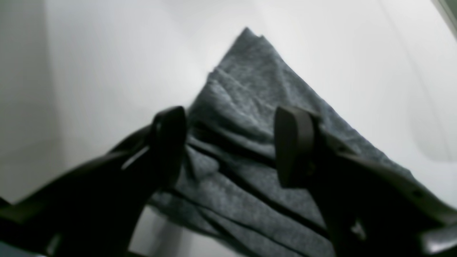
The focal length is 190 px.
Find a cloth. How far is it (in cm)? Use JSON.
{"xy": [227, 200], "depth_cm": 17.7}
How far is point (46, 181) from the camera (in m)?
0.14
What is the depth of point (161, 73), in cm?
17.5
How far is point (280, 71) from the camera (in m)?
0.21
